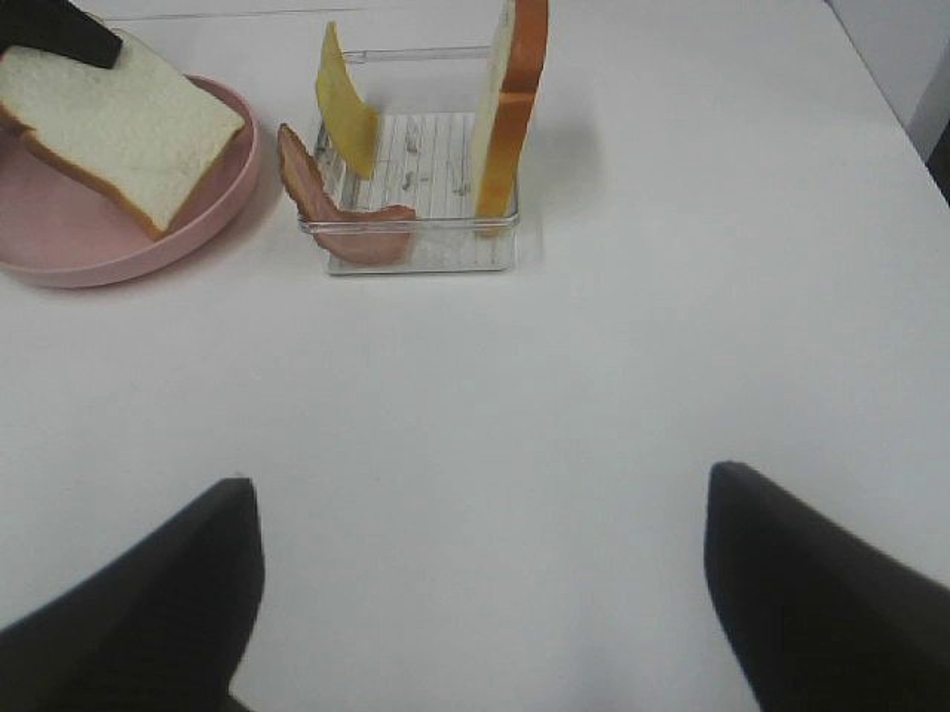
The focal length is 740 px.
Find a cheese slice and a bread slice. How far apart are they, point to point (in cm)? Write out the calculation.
Cheese slice: pixel (351, 122), depth ≈ 53.1 cm
Bread slice: pixel (129, 129), depth ≈ 48.6 cm
Gap across the image ≈ 13.7 cm
Depth gap = 53.1 - 48.6 = 4.5 cm
Total distance = √(gap across the image² + depth gap²) = √(13.7² + 4.5²) = 14.4 cm
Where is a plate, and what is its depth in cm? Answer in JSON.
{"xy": [67, 236], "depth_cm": 50.5}
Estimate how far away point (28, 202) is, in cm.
52.8
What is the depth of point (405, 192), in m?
0.526
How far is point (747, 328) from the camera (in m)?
0.432
